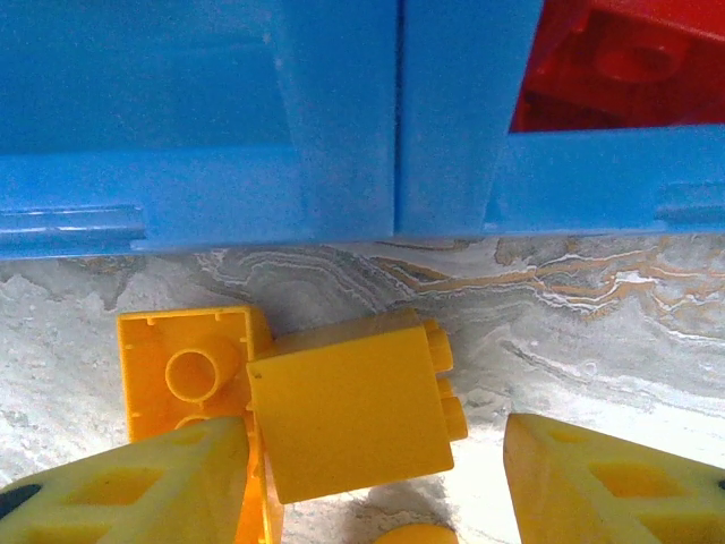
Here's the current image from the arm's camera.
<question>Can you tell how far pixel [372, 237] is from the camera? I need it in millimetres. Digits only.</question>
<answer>68</answer>
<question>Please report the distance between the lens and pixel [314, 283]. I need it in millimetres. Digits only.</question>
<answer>124</answer>
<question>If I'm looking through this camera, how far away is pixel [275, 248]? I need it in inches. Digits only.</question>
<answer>4.9</answer>
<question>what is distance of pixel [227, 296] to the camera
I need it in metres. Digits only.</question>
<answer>0.124</answer>
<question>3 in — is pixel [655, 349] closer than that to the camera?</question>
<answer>No</answer>
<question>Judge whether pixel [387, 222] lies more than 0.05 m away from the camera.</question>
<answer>Yes</answer>
